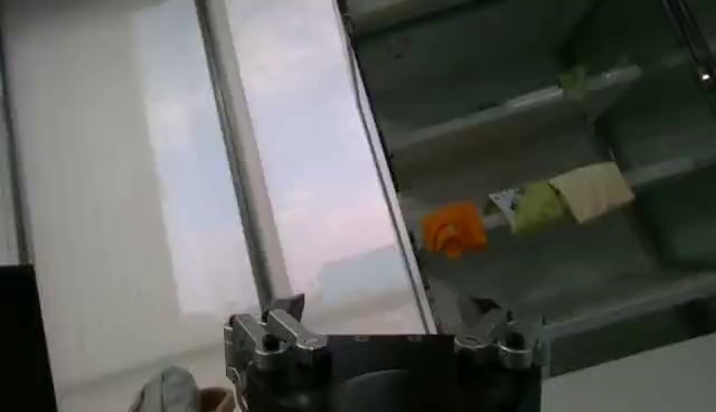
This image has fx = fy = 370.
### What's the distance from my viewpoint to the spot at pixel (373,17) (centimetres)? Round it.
About 130 centimetres.

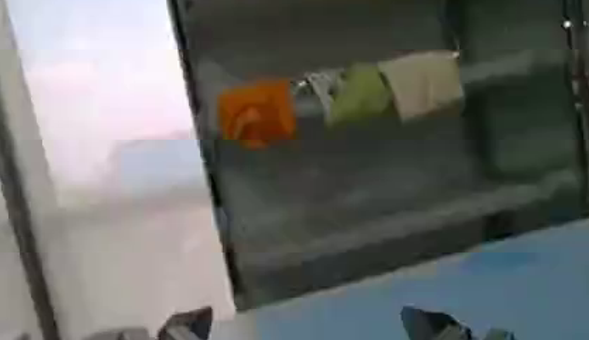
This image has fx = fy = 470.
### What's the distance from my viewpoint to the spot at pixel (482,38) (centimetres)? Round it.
About 154 centimetres.

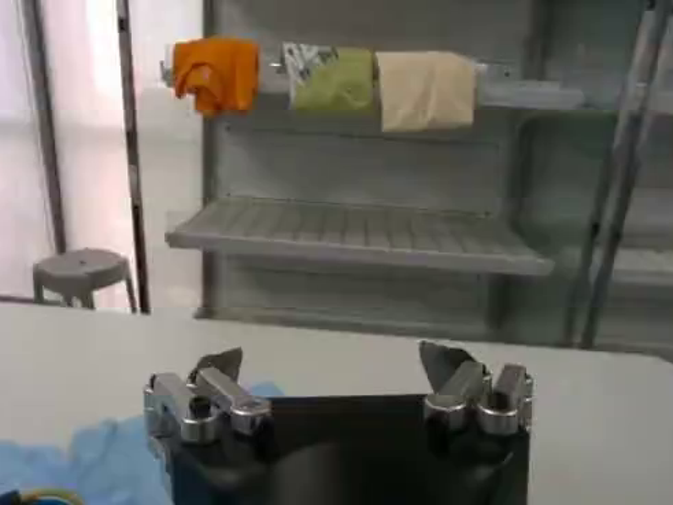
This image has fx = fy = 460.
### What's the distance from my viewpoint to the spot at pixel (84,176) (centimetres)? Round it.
About 169 centimetres.

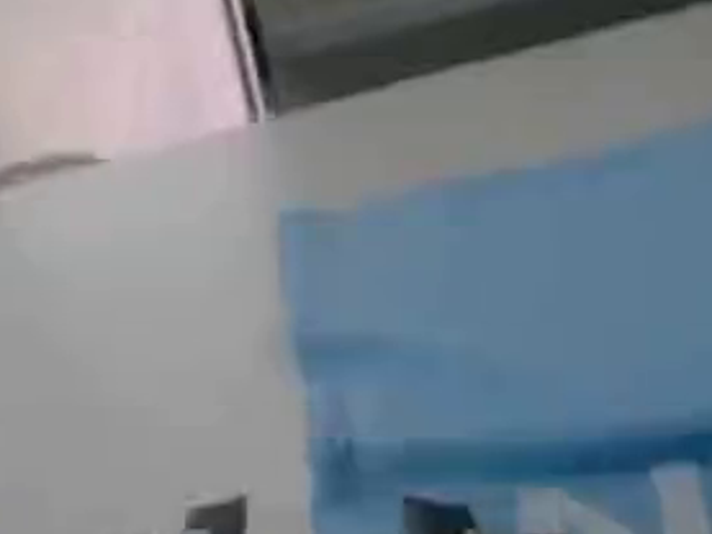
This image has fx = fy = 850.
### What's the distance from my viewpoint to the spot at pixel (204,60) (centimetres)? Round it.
About 177 centimetres.

